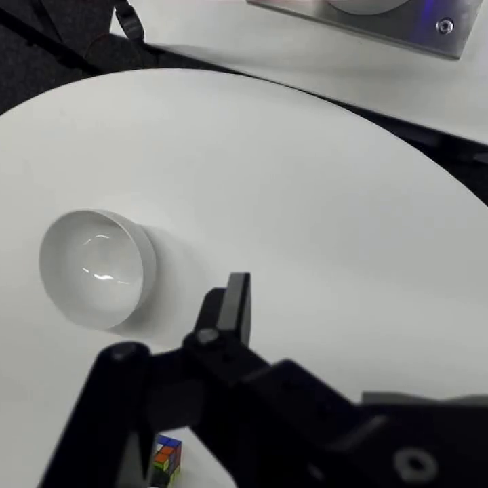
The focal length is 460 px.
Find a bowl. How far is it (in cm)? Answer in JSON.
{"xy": [97, 255], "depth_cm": 63.9}
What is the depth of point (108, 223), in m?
0.616
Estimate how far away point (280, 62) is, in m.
0.548
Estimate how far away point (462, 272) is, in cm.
53.2
